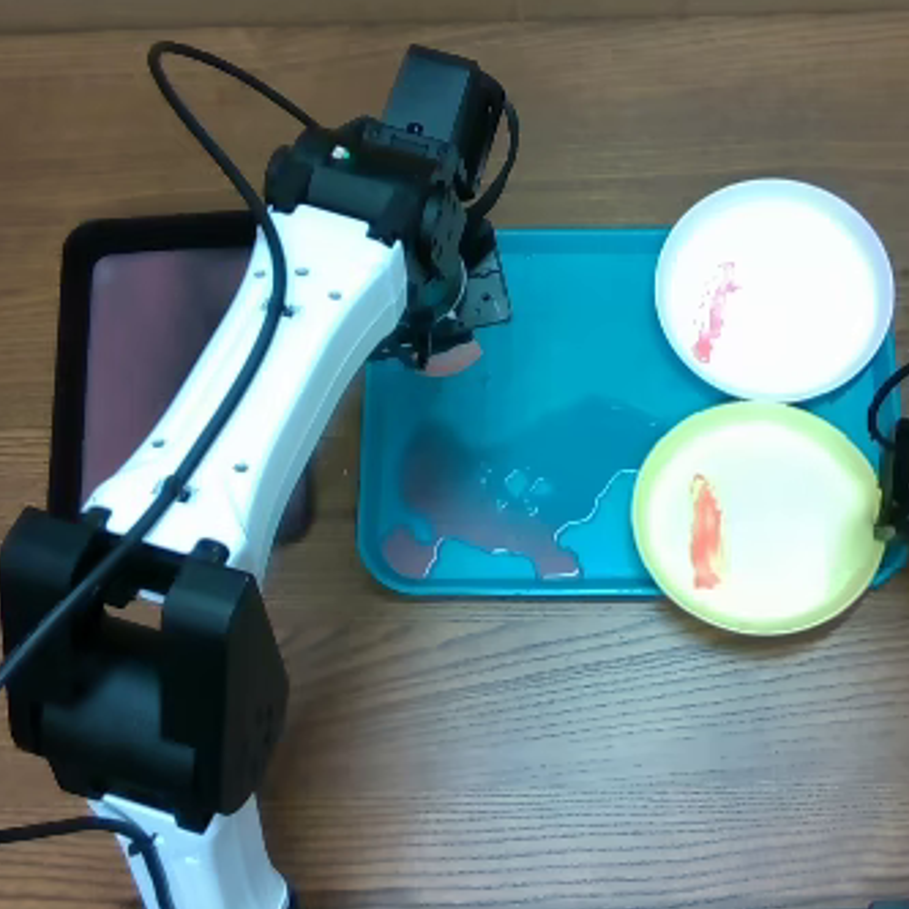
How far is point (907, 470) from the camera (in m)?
0.799
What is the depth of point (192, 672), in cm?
45.1
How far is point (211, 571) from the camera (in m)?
0.448
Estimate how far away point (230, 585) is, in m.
0.445
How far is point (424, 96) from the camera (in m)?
0.636
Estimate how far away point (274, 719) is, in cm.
51.8
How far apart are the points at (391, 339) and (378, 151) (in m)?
0.186
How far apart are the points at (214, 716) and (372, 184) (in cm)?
24.5
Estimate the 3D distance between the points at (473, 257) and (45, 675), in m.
0.373
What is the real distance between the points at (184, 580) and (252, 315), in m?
0.126
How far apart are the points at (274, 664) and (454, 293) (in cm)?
27.1
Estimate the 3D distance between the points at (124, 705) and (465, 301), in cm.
33.8
